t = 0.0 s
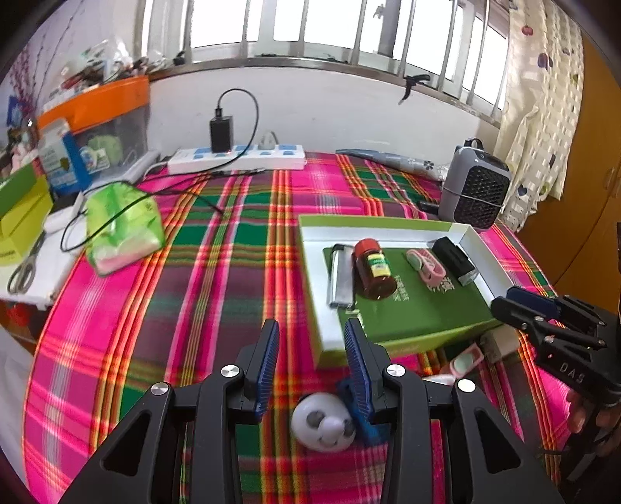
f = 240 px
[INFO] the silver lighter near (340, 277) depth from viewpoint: 217mm
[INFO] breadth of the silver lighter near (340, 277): 23mm
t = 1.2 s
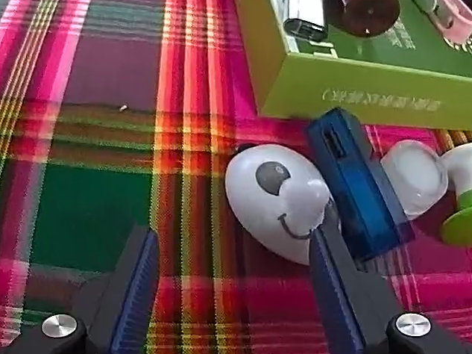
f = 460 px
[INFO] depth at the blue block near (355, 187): 146mm
